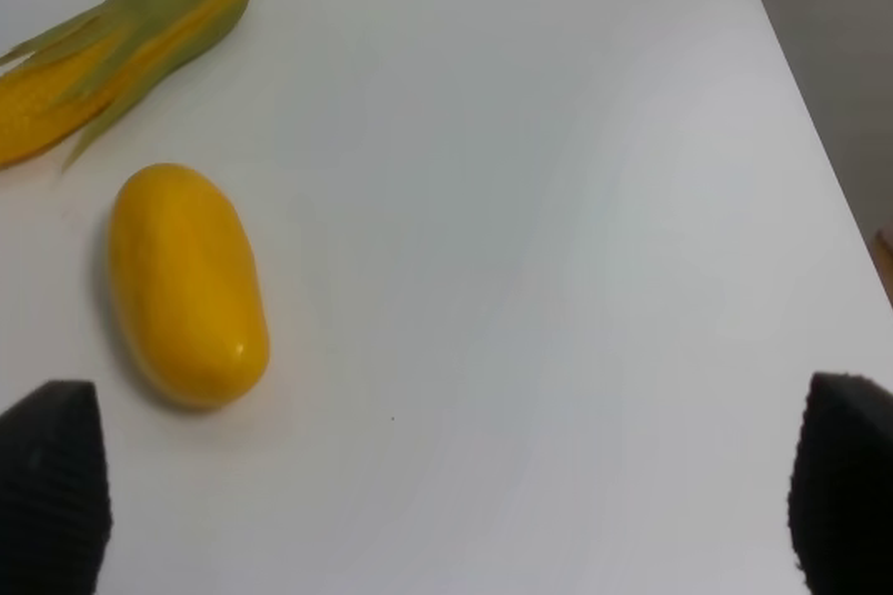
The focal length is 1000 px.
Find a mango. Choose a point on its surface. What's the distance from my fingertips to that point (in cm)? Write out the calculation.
Where the fingertips would meet: at (469, 459), depth ~ 12.0 cm
Mango: at (187, 285), depth ~ 38.1 cm
Ahead = object depth - fingertip depth = 38.1 - 12.0 = 26.1 cm
Right of the fingertips ~ -9.7 cm
Down from the fingertips ~ 0.1 cm
Distance = sqrt(ahead**2 + right**2 + down**2) = sqrt(26.1**2 + (-9.7)**2 + 0.1**2) = 27.8 cm
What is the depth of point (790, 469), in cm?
38.5
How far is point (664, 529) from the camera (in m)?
0.37
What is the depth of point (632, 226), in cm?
45.9
